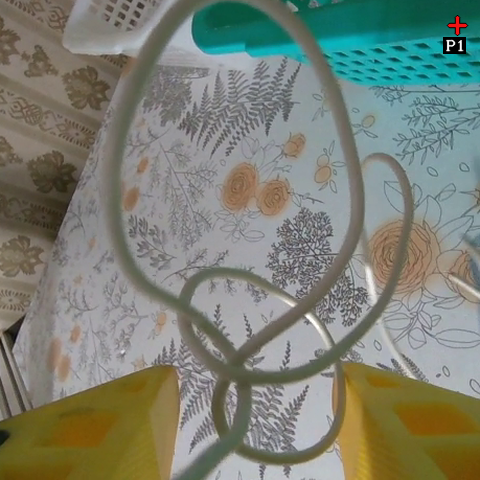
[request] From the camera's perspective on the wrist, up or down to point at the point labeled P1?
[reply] up
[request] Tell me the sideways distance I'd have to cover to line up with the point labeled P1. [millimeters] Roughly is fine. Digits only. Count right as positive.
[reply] +55
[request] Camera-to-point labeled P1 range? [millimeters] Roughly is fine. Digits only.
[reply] 108
